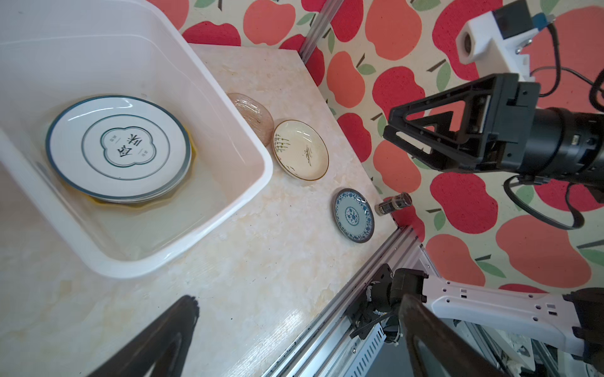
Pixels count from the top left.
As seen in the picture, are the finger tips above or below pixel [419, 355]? Above.
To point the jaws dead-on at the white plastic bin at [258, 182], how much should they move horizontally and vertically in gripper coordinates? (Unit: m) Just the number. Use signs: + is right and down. [-0.052, 0.044]
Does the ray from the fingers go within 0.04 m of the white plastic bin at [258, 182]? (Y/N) N.
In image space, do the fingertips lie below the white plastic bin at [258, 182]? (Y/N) Y.
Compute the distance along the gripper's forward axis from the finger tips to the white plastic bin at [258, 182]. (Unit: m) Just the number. 0.209
